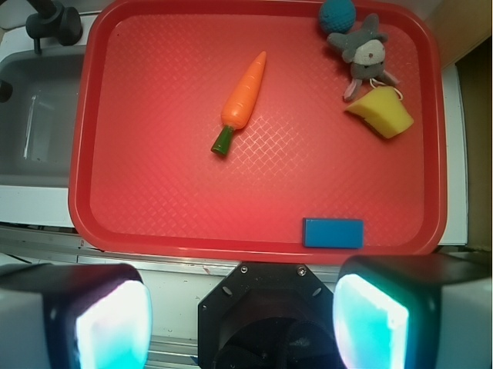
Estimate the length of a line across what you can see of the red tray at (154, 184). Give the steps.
True size ≈ 42.5 cm
Opposite edges: (75, 132), (444, 132)
Apparent size = 444 - 75 = 369 px
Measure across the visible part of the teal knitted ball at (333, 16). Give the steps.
True size ≈ 4.1 cm
Opposite edges: (319, 16), (355, 16)
Apparent size = 355 - 319 = 36 px
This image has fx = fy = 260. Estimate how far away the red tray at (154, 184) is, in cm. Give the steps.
Distance = focal length × true size / apparent size = 260 × 42.5 / 369 = 29.9 cm
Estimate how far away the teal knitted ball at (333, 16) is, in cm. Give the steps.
Distance = focal length × true size / apparent size = 260 × 4.1 / 36 = 29.6 cm
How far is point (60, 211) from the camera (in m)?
0.294
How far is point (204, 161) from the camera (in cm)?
29.0
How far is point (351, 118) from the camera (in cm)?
29.5
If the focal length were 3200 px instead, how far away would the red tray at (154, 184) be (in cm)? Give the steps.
Distance = focal length × true size / apparent size = 3200 × 42.5 / 369 = 368.6 cm
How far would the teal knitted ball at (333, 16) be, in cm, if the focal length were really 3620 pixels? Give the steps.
Distance = focal length × true size / apparent size = 3620 × 4.1 / 36 = 412.3 cm
